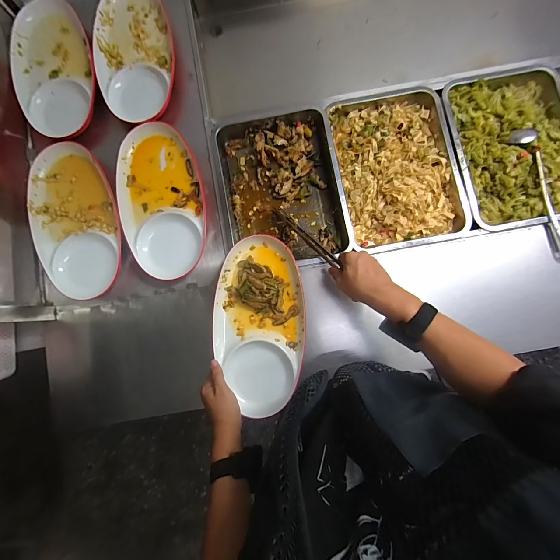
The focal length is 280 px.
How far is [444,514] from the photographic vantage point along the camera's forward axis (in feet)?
0.692

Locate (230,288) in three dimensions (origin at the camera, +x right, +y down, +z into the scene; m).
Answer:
(-0.101, 0.017, 0.582)

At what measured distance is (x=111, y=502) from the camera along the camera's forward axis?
1229 millimetres

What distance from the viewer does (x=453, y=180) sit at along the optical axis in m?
0.621

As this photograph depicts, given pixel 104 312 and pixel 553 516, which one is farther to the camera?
pixel 104 312

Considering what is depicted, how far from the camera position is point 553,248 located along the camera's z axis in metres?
0.601

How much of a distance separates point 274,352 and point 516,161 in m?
0.645

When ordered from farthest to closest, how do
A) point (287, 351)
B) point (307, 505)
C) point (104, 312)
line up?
point (104, 312), point (287, 351), point (307, 505)

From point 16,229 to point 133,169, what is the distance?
0.295m

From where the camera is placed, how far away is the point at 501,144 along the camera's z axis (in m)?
0.618

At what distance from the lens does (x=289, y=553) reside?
22.8 centimetres

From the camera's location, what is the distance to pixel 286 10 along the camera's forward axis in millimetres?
736

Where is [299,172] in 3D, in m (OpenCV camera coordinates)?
(0.046, -0.247, 0.654)

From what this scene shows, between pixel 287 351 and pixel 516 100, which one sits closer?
pixel 287 351

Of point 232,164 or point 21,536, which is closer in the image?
point 232,164

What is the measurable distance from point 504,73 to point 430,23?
0.774ft

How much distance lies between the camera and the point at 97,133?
670mm

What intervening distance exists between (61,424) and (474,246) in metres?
0.949

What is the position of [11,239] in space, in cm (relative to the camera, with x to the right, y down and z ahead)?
(-59.0, -9.0, 62.5)

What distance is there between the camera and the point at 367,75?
0.734 meters

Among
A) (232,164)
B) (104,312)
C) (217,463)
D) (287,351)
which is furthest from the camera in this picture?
(232,164)

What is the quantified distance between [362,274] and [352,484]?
0.277 meters

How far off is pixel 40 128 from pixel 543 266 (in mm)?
1137
